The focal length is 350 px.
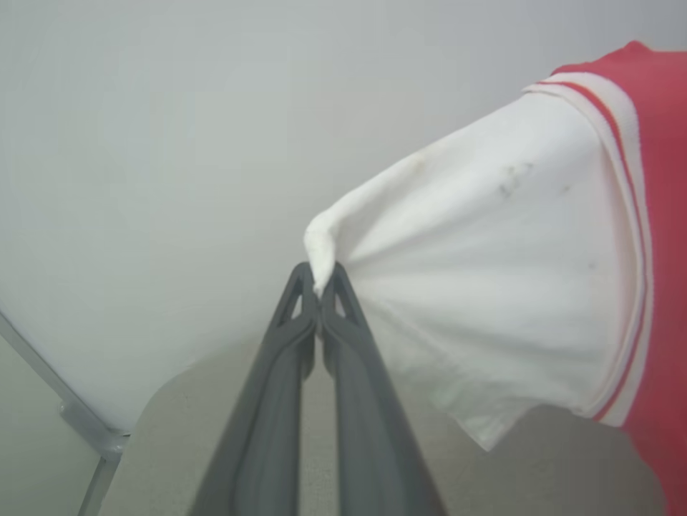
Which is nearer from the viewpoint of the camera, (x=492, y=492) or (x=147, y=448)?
(x=492, y=492)

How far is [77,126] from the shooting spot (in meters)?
0.502

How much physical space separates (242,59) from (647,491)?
0.649 metres

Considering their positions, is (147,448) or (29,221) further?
(29,221)

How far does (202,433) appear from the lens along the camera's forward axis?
0.439 metres

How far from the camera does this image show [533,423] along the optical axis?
0.348m

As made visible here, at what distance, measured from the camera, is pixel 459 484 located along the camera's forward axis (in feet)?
1.044

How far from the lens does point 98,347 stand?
0.703 meters

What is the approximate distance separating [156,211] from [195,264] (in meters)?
0.115

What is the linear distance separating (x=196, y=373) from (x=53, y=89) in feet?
1.580

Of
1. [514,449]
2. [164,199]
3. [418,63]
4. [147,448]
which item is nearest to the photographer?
[514,449]

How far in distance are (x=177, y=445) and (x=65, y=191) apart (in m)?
0.443

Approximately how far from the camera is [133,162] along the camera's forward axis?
53.5 cm

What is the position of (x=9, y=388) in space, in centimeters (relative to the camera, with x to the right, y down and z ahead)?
(-62.7, 24.7, 61.0)

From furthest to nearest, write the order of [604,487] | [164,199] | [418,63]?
[164,199] > [418,63] > [604,487]

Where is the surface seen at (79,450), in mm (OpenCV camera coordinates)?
(-589, 431, 743)

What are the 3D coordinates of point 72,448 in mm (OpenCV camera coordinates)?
(-592, 418, 726)

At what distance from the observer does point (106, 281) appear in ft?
2.066

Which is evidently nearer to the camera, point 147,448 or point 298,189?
point 147,448

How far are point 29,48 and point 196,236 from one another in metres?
0.355

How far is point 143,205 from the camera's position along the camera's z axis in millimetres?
569

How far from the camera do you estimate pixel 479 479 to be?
319 mm

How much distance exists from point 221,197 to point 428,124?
1.167 ft
